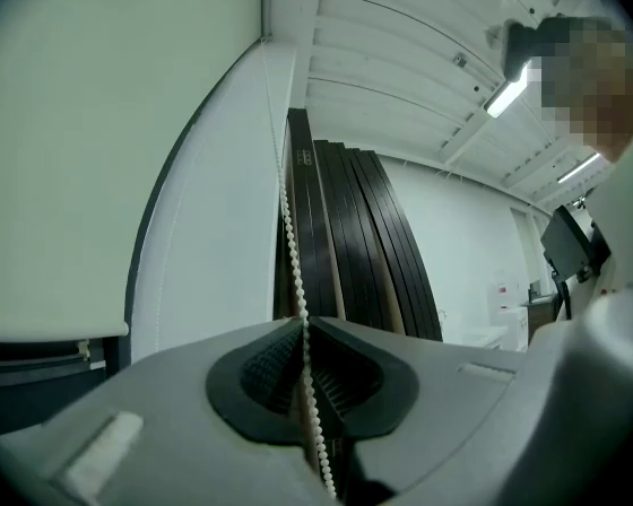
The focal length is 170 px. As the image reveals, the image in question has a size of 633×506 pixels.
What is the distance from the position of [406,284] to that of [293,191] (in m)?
0.40

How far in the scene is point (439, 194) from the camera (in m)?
1.81

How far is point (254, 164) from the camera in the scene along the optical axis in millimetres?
296

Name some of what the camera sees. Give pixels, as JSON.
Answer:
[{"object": "chain", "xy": [296, 269]}]

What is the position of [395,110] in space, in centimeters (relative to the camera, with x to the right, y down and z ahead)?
(81.5, -139.0, 129.2)

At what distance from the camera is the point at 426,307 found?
18.04 inches

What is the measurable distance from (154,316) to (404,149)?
7.778 ft

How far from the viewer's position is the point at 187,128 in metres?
0.28

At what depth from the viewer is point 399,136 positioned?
1.60 metres

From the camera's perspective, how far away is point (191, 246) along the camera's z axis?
24.1cm

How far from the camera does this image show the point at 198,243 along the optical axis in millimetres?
245

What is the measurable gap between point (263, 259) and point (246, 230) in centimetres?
5.6

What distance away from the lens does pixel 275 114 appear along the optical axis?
339mm

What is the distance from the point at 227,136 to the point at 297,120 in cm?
22.8

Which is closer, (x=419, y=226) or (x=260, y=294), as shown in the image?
(x=260, y=294)

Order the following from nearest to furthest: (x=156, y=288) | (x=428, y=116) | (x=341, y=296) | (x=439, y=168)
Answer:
(x=156, y=288), (x=341, y=296), (x=428, y=116), (x=439, y=168)

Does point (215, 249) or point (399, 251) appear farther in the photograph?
point (399, 251)

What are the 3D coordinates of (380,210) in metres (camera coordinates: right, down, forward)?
(0.204, -0.132, 0.518)
